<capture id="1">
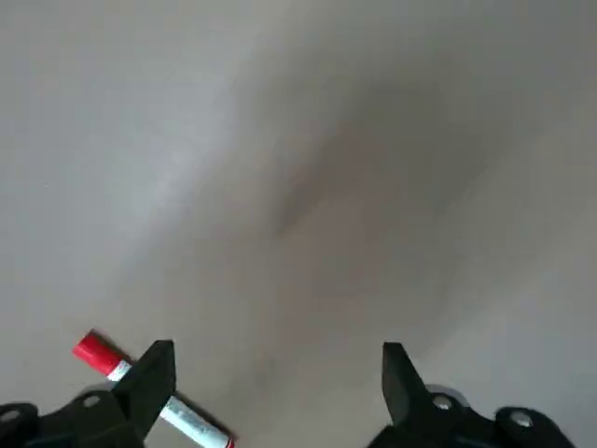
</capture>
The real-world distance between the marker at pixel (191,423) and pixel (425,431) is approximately 9.6 inches.
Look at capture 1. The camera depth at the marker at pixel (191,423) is 10.8 inches.
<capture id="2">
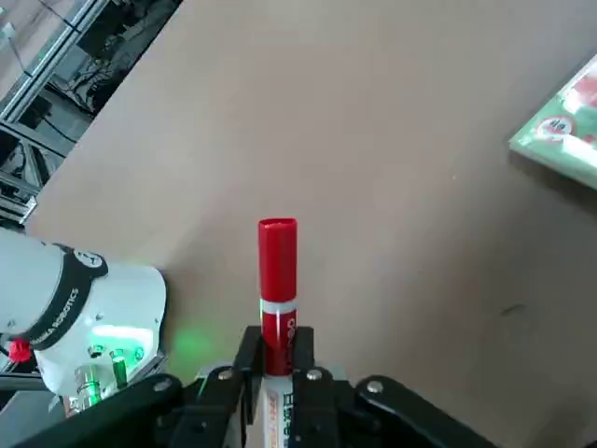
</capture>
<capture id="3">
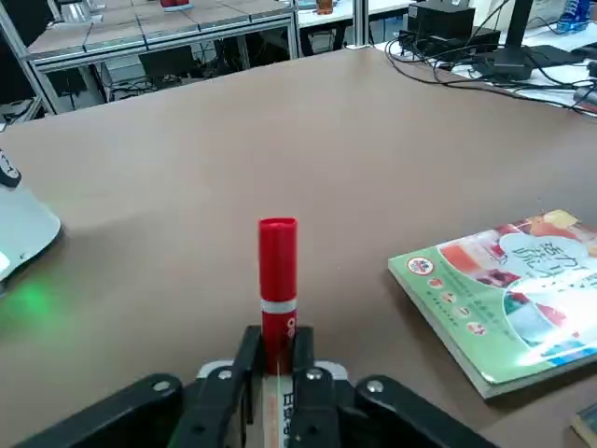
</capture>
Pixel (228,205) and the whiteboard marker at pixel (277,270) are 17.1 inches apart.
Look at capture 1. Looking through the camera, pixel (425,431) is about 3.2 inches away.
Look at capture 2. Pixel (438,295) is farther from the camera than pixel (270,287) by 7.7 inches.
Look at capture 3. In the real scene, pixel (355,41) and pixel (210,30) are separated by 30.1 inches, point to point.
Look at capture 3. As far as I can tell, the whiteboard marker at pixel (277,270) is 5.4 inches from the camera.
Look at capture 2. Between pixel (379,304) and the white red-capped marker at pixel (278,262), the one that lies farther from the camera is pixel (379,304).
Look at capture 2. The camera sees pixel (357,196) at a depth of 16.8 inches.
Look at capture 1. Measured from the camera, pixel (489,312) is 10.3 inches away.
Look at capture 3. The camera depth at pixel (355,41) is 50.0 inches.
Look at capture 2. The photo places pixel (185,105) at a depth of 28.7 inches.
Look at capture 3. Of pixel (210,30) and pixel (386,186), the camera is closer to pixel (386,186).
